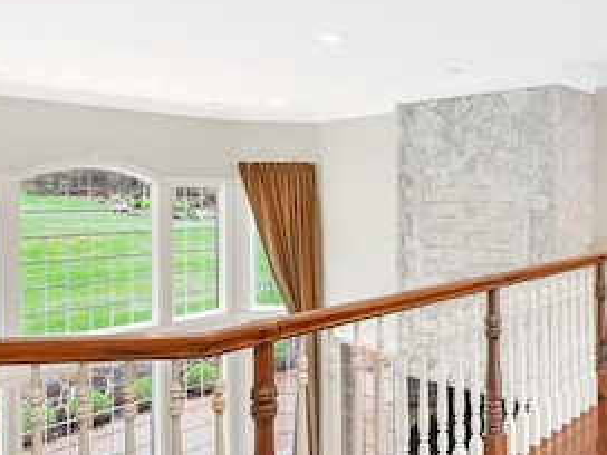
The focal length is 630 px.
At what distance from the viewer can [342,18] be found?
3757 millimetres

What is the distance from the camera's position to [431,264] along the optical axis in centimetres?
601

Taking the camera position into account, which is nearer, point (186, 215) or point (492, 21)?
point (492, 21)

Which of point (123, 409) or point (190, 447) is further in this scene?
point (190, 447)

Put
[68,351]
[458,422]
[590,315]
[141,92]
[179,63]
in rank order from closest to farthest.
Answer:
1. [68,351]
2. [458,422]
3. [590,315]
4. [179,63]
5. [141,92]

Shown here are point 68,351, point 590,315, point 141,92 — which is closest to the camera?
point 68,351

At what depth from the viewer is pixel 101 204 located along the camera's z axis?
6.88m

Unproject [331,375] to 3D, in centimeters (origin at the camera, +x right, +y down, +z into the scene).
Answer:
(10, 46, 202)

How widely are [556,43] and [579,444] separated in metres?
2.67

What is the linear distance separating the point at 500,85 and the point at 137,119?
12.5 ft

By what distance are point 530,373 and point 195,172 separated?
16.9 feet

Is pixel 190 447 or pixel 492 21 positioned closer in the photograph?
pixel 492 21

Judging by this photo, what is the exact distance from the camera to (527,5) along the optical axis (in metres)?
3.30

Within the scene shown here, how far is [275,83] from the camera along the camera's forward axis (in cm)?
593

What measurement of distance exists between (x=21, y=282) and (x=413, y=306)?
502 centimetres

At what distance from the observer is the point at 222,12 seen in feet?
12.3

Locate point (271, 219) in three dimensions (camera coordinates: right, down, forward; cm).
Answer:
(-31, -10, 750)

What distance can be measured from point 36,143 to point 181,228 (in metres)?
1.69

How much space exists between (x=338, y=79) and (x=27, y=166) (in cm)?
292

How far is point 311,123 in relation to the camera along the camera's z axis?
7.69 m

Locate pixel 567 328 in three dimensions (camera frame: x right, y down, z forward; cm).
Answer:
(141, 55, 316)

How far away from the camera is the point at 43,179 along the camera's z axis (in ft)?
21.3

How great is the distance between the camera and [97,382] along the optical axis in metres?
6.77
